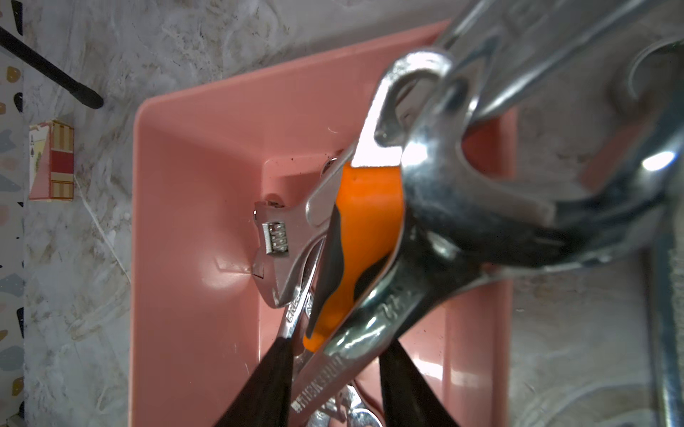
Q: From the tips of the fingers, how far is it to the long combination wrench @ (333, 365)?
A: 0.3 inches
